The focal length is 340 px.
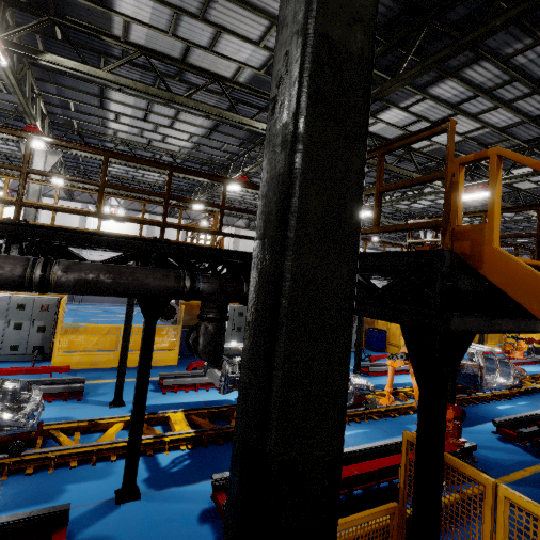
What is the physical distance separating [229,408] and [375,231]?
7.01 meters

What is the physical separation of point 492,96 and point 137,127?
12492 mm

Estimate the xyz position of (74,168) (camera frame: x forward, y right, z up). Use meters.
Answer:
(21.05, -11.84, 6.26)

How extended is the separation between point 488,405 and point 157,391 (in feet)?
36.5

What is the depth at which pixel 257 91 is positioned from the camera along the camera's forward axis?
9.75 metres

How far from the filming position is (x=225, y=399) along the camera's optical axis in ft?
34.4

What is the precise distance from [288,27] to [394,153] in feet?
42.9

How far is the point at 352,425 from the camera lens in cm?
938

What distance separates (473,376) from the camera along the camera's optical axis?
1184 centimetres

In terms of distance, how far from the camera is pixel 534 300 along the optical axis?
2.68 meters

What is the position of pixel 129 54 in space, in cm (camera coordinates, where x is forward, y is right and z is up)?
(823, -344, 530)

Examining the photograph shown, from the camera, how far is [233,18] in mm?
7032

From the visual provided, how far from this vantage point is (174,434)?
7613 mm

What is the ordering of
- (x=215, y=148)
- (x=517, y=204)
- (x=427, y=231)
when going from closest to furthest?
(x=215, y=148), (x=517, y=204), (x=427, y=231)

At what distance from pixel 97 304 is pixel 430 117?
27.7 metres

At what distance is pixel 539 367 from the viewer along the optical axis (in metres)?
19.1

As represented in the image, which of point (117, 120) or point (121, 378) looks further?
point (117, 120)

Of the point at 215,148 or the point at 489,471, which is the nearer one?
the point at 489,471

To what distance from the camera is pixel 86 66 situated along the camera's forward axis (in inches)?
310

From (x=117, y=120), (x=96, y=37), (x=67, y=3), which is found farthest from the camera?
(x=117, y=120)

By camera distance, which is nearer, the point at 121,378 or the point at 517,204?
the point at 121,378

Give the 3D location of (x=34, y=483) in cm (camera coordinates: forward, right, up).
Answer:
(614, -385, -349)

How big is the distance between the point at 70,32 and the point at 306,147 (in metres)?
9.85
